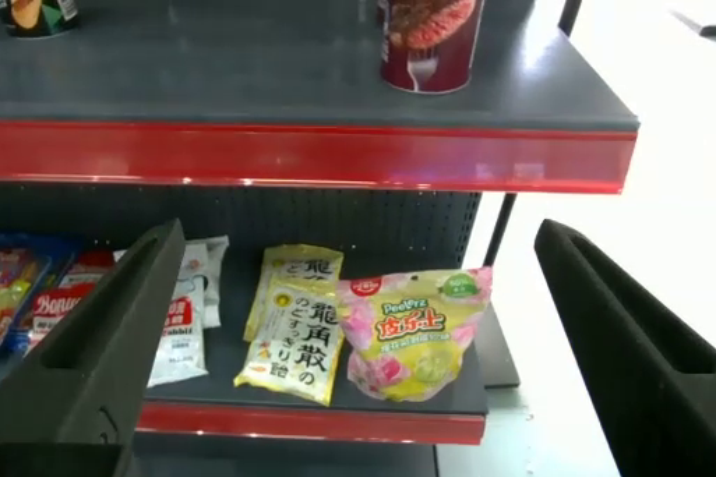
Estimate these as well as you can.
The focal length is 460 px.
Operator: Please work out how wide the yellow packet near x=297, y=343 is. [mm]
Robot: Roughly 116 millimeters
